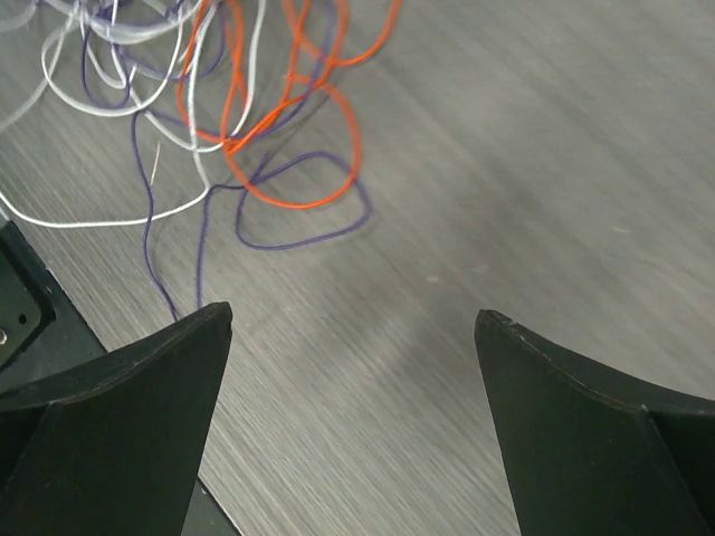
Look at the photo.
Q1. From point 303,504, how far is point 682,337? Give it in inches.
A1. approx 7.8in

Q2. distance from camera to point 650,422? Give it in inches.
A2. Around 2.4in.

Q3. Which is farther away in this picture, point 666,377 or point 77,127?
A3. Point 77,127 is further.

Q4. Give the depth of point 303,504 relative to the camera. Give it in inches.
A4. Somewhere near 9.1in.

Q5. How far away from the viewer does point 474,218 sit? Give it in inches.
A5. Approximately 8.1in.

Q6. How far does the camera sit from point 682,337? Give it in inches.
A6. The depth is 7.3in.

